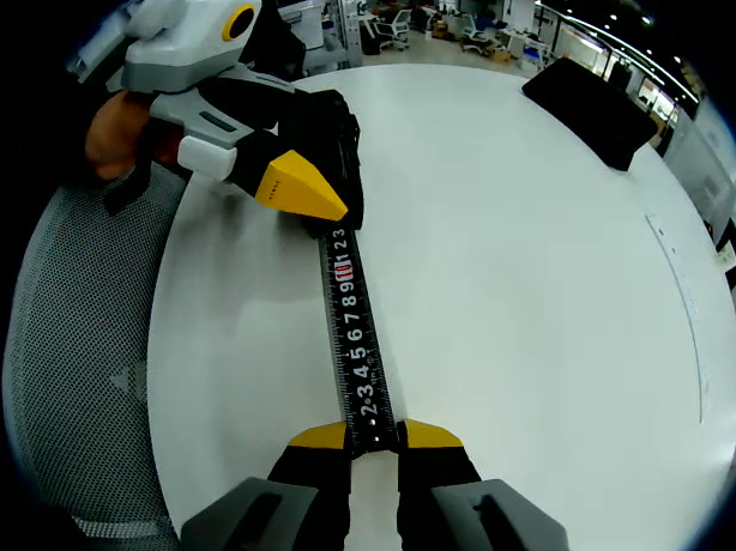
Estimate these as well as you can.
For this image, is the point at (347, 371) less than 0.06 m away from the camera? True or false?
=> false
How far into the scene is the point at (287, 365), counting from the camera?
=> 14.1 cm
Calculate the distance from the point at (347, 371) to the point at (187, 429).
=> 13.8 cm
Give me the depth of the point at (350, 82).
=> 34.6 cm
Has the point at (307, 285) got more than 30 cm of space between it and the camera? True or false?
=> false
